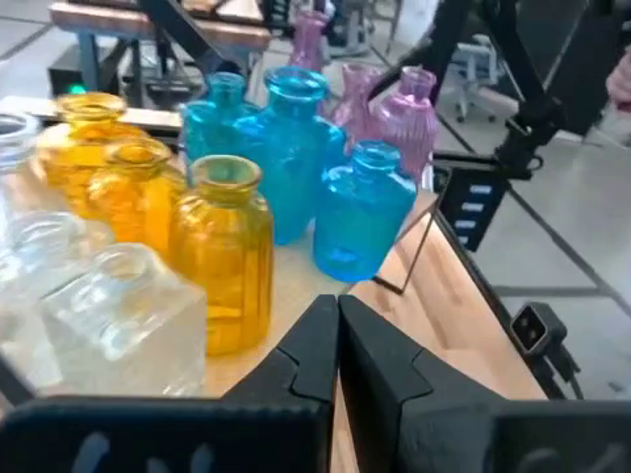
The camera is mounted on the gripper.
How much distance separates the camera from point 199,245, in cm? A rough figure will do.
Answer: 21cm or so.
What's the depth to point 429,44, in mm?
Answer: Somewhere near 699mm.
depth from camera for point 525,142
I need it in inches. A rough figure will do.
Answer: Close to 34in.
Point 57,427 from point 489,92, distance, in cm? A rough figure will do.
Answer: My estimate is 466cm.
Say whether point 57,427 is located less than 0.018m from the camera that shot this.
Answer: No.
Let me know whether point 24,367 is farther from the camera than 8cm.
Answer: Yes.
